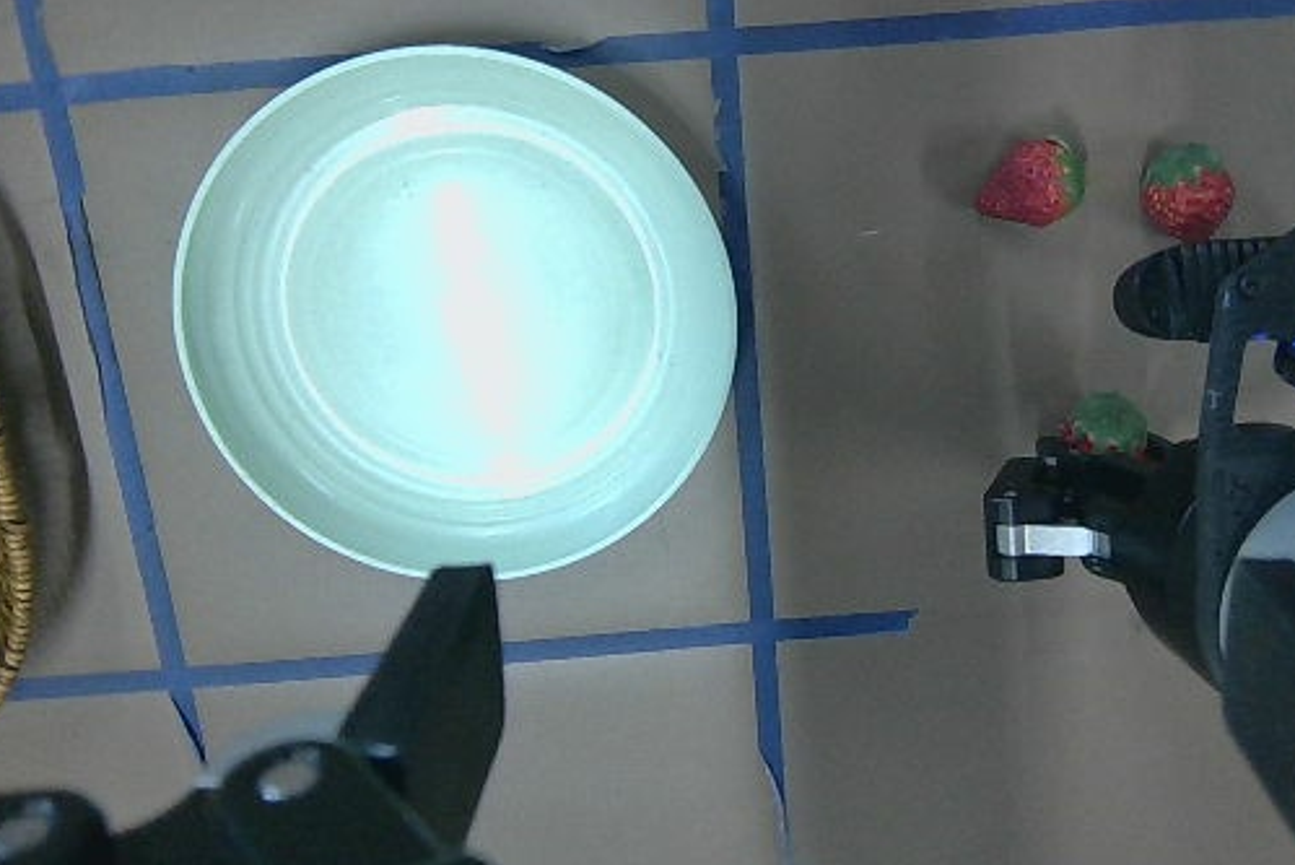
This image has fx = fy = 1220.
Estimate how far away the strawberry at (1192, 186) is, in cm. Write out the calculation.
Real size ≈ 3.1 cm
Opposite edges: (1154, 225), (1218, 161)
Size in pixels = √((1218 - 1154)² + (225 - 161)²) = 91 px
Depth = focal length · real size / size in pixels = 1220 · 3.1 / 91 = 41.6 cm
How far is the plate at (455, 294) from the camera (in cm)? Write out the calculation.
Real size ≈ 19.7 cm
Opposite edges: (175, 311), (735, 311)
Size in pixels = 735 - 175 = 560 px
Depth = focal length · real size / size in pixels = 1220 · 19.7 / 560 = 42.9 cm
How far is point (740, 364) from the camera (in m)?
0.464
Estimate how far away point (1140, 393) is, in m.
0.475
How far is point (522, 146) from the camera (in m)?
0.428
